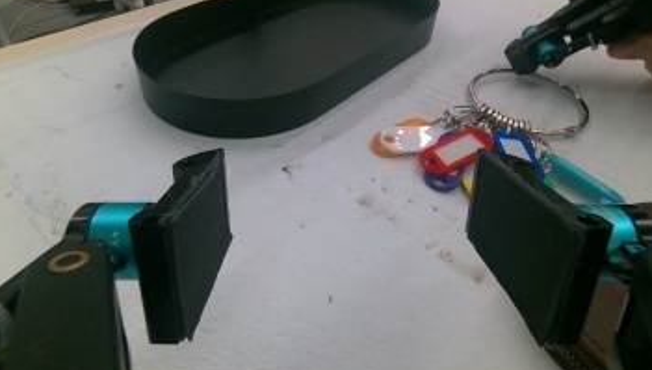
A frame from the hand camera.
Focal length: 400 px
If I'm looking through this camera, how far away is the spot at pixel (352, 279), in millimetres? 193 millimetres
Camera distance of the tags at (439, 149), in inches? 9.9 inches
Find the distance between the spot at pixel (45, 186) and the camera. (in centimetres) 22.2 centimetres
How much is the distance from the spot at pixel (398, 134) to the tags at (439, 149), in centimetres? 3.2 centimetres
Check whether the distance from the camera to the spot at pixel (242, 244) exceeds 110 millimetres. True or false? true
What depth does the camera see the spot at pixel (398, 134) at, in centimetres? 27.0 centimetres
